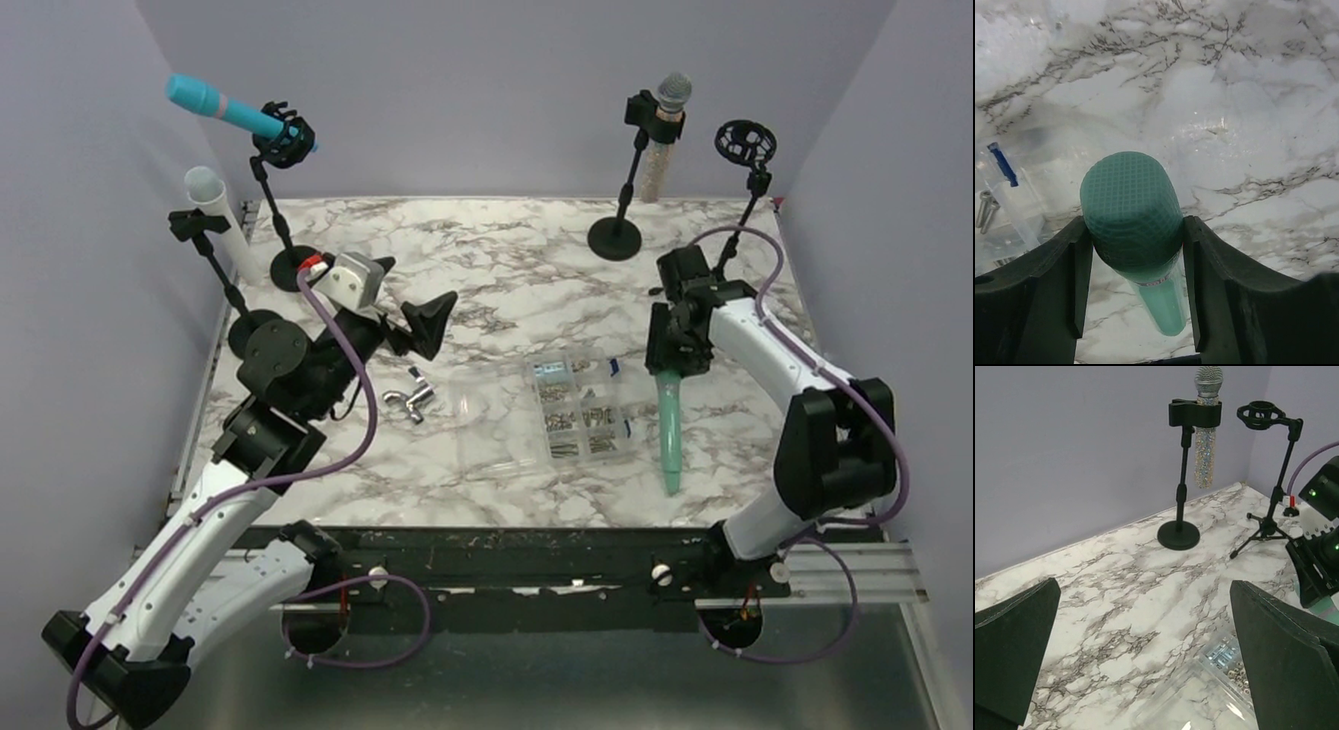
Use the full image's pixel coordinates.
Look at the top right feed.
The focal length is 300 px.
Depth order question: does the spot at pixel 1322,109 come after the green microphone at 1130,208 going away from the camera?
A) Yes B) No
A)
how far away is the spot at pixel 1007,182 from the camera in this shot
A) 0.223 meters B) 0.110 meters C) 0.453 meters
A)
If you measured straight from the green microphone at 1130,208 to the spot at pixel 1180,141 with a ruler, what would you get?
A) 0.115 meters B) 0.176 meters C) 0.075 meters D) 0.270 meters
A)
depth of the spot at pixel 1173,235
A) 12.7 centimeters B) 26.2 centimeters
A)
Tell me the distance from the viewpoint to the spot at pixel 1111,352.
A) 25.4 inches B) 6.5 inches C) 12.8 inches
C)
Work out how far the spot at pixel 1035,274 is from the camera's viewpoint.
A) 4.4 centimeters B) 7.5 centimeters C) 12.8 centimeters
B)
